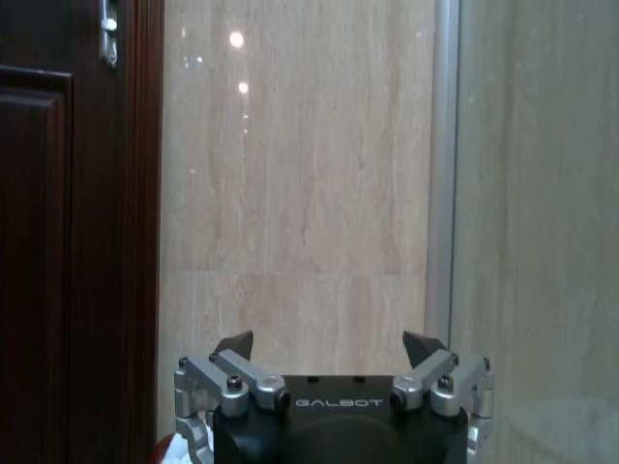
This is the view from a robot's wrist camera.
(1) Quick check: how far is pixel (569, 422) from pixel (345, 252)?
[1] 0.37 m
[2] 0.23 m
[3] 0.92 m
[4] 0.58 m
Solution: 1
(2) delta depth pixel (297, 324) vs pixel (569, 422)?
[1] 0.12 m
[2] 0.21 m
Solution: 2
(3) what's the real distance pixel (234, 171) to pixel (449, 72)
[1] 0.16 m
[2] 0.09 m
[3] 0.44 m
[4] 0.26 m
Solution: 3
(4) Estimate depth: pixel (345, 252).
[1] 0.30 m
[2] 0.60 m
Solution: 2
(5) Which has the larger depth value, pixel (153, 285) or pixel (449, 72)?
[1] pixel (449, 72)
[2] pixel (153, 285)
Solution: 1
